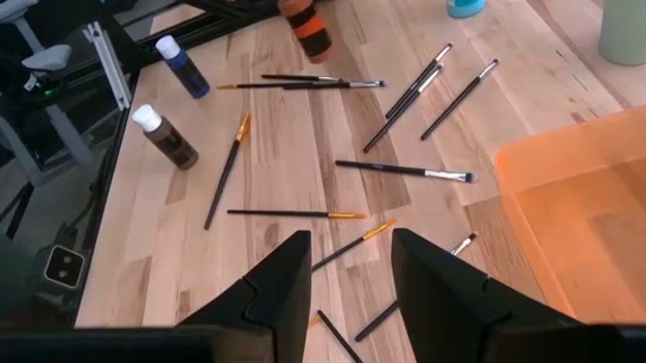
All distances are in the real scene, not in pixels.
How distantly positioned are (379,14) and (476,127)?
270 mm

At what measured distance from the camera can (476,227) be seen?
35.5 centimetres

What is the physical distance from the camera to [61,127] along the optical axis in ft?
2.544

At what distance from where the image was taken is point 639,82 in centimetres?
38.4

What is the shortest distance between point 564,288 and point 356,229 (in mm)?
183

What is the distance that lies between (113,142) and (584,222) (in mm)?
633

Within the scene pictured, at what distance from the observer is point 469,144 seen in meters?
0.406

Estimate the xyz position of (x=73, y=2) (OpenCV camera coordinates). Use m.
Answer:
(-0.402, -0.287, 0.611)

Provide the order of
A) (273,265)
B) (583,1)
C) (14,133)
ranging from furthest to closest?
(14,133)
(583,1)
(273,265)

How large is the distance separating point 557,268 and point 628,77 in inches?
8.92

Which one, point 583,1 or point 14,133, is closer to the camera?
point 583,1

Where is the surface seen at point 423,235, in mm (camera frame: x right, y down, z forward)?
(95, 51, 367)

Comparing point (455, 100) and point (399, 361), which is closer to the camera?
point (399, 361)

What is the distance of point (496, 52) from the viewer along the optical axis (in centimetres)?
46.6

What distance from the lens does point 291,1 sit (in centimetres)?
38.6

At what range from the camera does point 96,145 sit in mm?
726

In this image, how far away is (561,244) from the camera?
324 millimetres

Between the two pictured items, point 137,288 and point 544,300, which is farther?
point 137,288

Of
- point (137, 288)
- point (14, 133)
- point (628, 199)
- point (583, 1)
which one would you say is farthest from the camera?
point (14, 133)

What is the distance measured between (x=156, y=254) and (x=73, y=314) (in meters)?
0.116

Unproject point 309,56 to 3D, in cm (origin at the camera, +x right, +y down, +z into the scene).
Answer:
(-1.5, -14.0, 43.1)

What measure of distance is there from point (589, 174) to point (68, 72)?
888mm

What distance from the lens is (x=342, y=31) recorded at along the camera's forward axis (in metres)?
0.589
